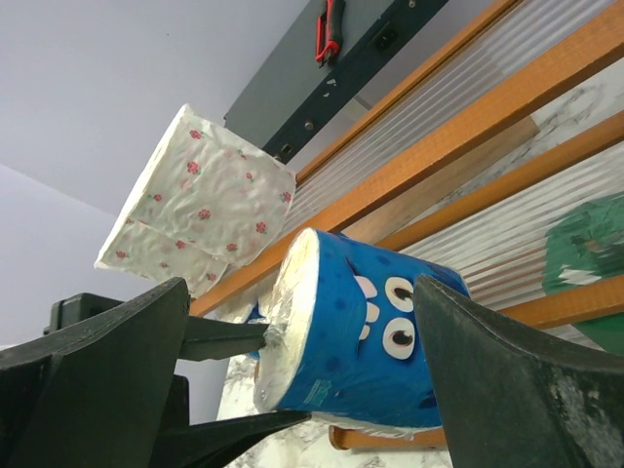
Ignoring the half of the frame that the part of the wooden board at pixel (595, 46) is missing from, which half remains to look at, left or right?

right

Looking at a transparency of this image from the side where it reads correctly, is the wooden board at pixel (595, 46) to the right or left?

right

